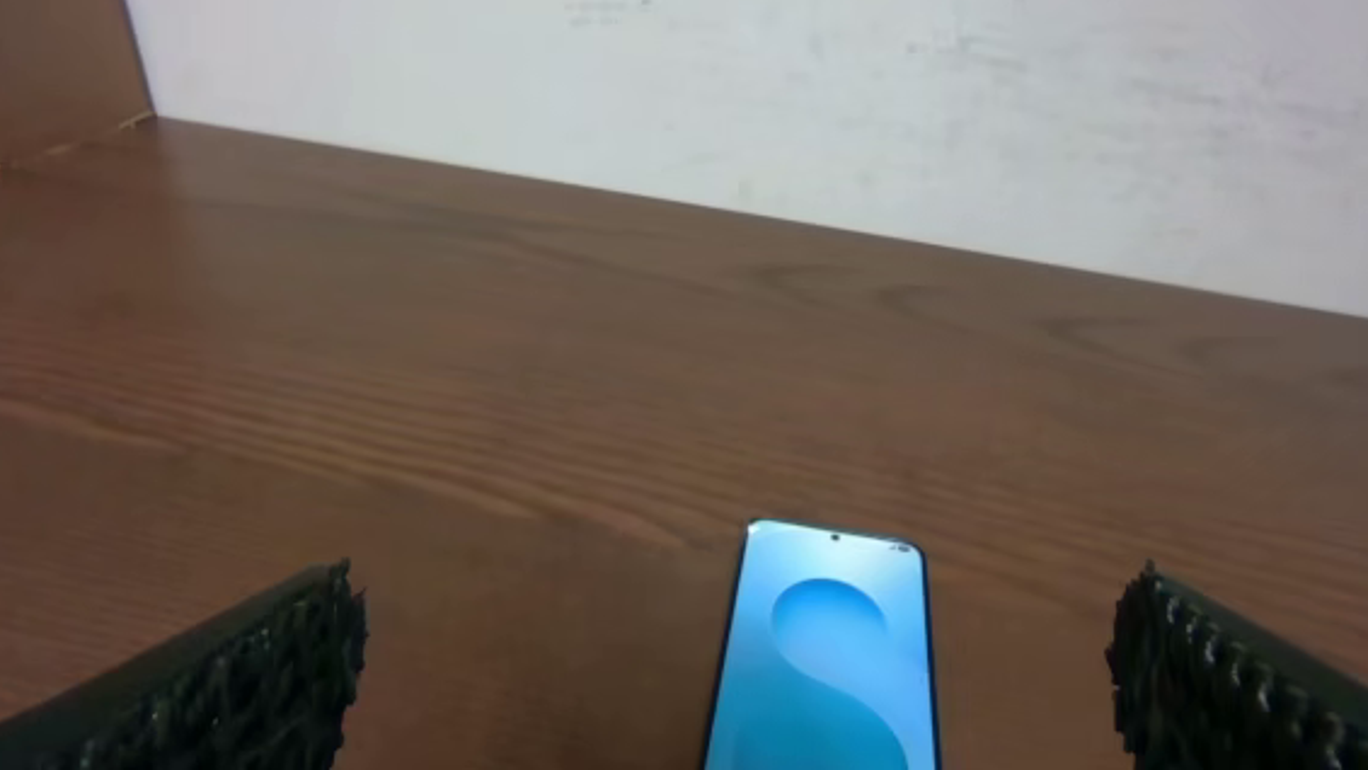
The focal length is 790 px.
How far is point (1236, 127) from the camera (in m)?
0.545
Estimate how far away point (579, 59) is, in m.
0.579
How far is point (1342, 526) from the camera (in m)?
0.381
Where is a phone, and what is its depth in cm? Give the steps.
Pixel: (826, 700)
Edges: (725, 645), (930, 645)
Size in pixels = 930 − 725 = 205 px
Real size ≈ 7.4 cm
Depth = focal length × real size / size in pixels = 790 × 7.4 / 205 = 28.5 cm
